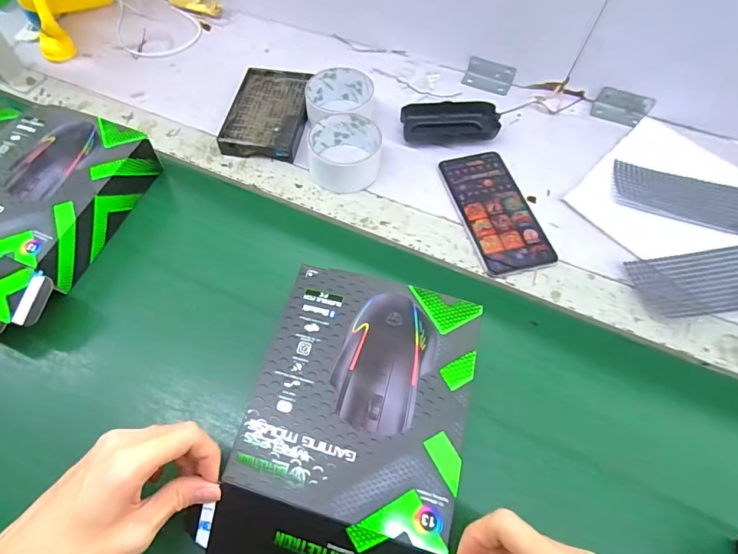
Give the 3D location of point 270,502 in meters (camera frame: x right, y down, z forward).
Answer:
(-0.069, 0.155, 0.288)

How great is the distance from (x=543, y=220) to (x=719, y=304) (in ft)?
0.545

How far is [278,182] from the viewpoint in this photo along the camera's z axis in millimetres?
484

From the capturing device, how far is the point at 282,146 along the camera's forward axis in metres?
0.487

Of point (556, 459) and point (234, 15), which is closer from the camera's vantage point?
point (556, 459)

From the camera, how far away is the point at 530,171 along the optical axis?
1.681 ft

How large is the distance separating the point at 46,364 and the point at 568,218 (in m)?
0.543

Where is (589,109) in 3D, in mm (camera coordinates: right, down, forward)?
(269, -207, 559)

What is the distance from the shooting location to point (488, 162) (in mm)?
505

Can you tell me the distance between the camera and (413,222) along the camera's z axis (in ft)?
1.528

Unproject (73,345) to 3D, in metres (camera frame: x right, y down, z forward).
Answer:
(-0.287, 0.067, 0.386)

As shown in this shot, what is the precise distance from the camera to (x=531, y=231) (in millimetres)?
460

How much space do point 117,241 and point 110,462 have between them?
27.1 cm

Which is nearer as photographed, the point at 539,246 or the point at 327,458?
the point at 327,458

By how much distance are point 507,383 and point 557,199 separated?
0.219 metres

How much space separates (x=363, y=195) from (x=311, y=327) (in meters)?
0.195

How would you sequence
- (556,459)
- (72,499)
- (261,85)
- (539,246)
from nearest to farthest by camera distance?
(72,499) < (556,459) < (539,246) < (261,85)

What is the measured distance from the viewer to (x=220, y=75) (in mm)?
563

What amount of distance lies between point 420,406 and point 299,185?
0.283m

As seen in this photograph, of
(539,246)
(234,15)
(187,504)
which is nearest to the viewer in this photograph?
(187,504)

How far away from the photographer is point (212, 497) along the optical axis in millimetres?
285

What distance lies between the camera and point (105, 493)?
233 millimetres
